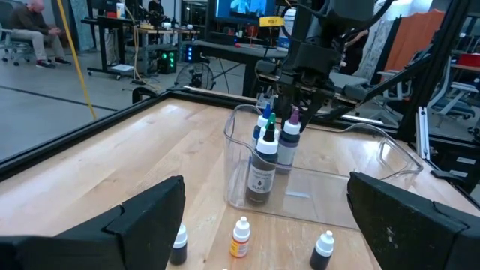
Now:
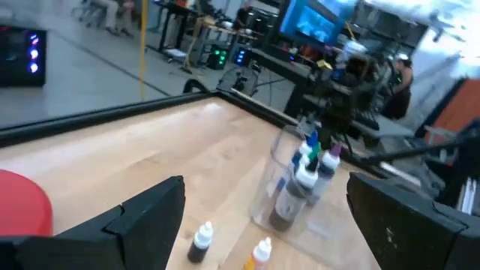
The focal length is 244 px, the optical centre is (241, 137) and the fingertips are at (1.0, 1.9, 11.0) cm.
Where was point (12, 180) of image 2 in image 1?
out of view
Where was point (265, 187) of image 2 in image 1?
[235, 170]
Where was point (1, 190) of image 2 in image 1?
out of view
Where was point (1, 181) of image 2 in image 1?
out of view
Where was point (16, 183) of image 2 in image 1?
out of view
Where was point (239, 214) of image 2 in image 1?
[215, 202]
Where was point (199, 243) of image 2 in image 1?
[176, 242]
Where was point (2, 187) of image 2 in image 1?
out of view
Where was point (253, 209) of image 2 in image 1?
[227, 194]
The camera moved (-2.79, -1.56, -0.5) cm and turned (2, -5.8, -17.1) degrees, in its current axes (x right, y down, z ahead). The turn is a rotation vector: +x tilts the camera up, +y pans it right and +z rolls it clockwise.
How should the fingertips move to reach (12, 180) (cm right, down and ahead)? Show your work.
In image 1: out of view, so can't triangulate
Estimated depth ≈ 23.5 cm
Right of the camera ≈ -22.5 cm
Down from the camera ≈ 4.2 cm
Offset = (right, down, depth) - fingertips = (-22.5, 4.2, 23.5) - (1.0, 1.9, 11.0) = (-23.5, 2.3, 12.5) cm
Between the fingers? no
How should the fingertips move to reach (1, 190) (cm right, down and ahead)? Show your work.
In image 1: out of view, so can't triangulate
Estimated depth ≈ 22.1 cm
Right of the camera ≈ -22.1 cm
Down from the camera ≈ 4.9 cm
Offset = (right, down, depth) - fingertips = (-22.1, 4.9, 22.1) - (1.0, 1.9, 11.0) = (-23.1, 3.0, 11.1) cm
Between the fingers? no
